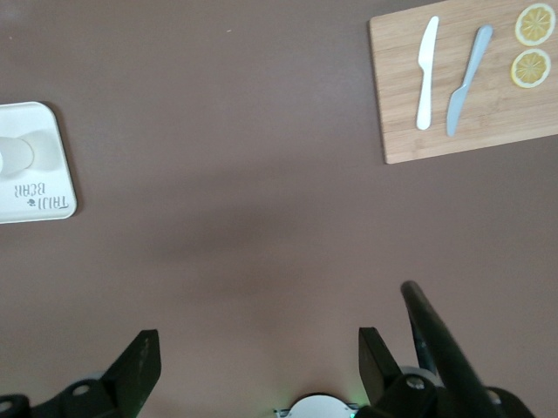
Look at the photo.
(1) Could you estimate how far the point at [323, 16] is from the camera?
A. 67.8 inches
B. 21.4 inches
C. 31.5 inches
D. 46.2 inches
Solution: B
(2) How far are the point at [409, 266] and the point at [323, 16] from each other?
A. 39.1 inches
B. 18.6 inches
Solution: B
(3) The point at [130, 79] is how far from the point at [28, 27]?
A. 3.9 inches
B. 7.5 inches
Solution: B
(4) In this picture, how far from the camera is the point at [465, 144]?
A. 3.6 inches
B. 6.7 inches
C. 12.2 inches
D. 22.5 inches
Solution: D
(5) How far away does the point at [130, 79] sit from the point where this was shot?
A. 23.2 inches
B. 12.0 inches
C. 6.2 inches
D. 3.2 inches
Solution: A
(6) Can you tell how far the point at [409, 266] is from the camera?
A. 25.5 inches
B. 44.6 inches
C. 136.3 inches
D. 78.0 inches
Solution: A
